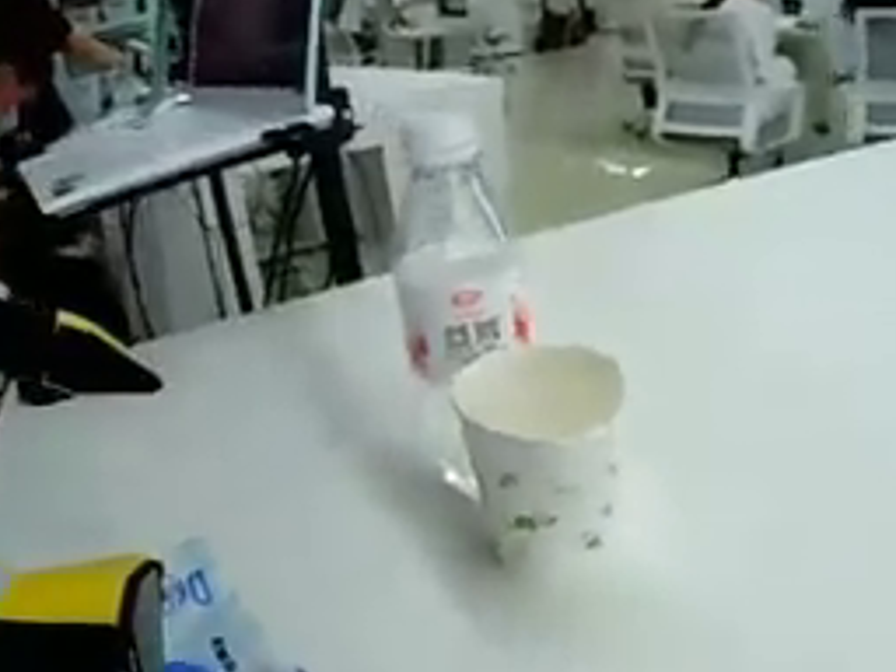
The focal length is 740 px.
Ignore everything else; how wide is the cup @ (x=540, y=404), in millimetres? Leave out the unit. 56
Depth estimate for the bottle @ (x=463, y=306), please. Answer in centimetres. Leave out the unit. 31.4
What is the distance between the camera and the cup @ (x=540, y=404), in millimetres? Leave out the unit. 284
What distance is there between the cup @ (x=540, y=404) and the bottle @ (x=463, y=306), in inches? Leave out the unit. 2.3
